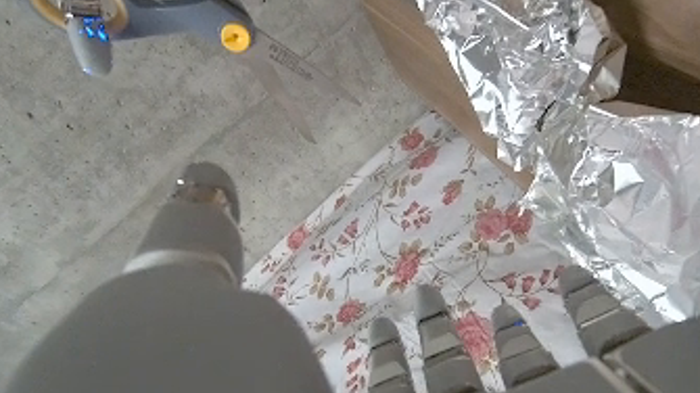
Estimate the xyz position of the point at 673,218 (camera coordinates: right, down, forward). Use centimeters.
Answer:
(22.9, 1.4, 31.2)

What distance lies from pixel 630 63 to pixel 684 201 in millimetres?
96

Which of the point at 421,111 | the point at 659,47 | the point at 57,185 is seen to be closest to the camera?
the point at 659,47

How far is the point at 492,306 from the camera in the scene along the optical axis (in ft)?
2.106

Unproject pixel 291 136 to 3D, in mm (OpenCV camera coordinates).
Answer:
(-124, -113, 1070)

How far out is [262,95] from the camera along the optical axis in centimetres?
100.6

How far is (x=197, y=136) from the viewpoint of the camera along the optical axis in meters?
1.002

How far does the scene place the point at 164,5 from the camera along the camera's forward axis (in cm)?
28.5

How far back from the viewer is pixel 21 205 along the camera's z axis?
3.101 feet

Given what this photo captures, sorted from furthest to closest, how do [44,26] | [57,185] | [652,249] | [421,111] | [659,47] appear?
[421,111] → [57,185] → [44,26] → [652,249] → [659,47]

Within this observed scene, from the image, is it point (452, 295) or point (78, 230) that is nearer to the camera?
point (452, 295)

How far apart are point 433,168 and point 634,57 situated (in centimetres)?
57.0

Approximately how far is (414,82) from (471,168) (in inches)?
8.74

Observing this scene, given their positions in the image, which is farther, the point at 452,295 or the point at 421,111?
the point at 421,111

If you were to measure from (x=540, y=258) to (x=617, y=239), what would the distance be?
29.5 cm

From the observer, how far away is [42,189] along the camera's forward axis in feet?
3.102

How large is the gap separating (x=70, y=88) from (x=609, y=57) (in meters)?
0.881

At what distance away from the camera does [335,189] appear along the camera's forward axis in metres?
1.166

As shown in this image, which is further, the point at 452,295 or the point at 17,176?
the point at 17,176

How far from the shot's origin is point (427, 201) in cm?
85.3

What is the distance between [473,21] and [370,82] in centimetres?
58.5

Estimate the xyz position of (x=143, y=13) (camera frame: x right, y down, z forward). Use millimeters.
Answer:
(-112, -89, 283)

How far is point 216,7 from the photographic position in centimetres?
28.5
